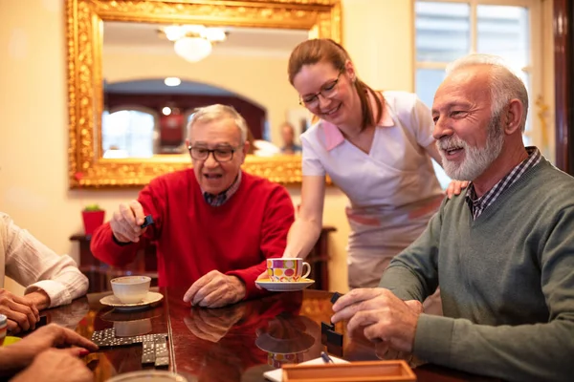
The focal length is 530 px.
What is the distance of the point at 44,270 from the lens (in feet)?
5.97

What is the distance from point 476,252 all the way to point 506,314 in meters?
0.17

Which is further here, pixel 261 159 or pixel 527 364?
pixel 261 159

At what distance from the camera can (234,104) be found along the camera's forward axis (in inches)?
137

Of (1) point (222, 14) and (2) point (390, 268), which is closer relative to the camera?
(2) point (390, 268)

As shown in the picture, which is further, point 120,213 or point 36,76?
point 36,76

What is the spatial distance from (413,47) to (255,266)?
2382mm

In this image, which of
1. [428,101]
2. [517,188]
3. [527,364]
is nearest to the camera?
[527,364]

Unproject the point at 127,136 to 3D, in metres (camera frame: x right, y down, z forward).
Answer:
(-0.99, -0.34, 3.30)

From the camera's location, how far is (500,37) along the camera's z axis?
389 centimetres

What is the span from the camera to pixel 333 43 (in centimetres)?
207

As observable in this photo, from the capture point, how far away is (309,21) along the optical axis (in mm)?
3496

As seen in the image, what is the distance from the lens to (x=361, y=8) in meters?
3.56

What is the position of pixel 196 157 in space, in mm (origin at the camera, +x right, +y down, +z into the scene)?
(-366, -138, 2148)

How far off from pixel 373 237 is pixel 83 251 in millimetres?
1716

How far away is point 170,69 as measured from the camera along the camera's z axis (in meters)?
3.41

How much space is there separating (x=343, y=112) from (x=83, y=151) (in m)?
1.84

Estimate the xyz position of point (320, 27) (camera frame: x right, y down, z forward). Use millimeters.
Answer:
(218, -1082, 3500)

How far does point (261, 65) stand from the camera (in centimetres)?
349

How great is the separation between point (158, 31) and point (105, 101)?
551 millimetres

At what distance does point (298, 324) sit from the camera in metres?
1.43

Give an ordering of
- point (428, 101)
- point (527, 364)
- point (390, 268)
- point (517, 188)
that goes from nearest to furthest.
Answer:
1. point (527, 364)
2. point (517, 188)
3. point (390, 268)
4. point (428, 101)

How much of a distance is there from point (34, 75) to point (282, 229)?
1.98 meters
